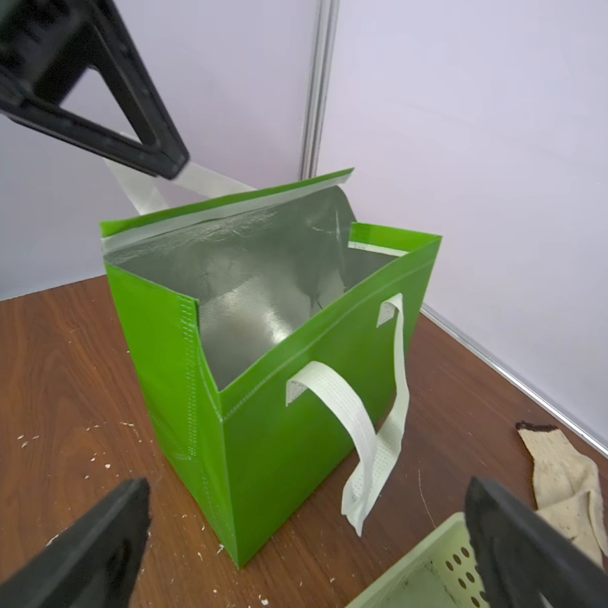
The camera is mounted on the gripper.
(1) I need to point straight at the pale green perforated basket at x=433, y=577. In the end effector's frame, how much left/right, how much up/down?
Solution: 13.6 cm right, then 28.0 cm down
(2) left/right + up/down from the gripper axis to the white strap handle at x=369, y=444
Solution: 4.9 cm right, then 8.6 cm down
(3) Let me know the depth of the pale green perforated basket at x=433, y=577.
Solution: about 33.0 cm
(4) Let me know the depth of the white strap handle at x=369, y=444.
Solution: about 22.0 cm
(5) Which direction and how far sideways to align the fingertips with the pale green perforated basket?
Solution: 13.6 cm right
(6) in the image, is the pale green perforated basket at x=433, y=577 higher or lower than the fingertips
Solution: lower
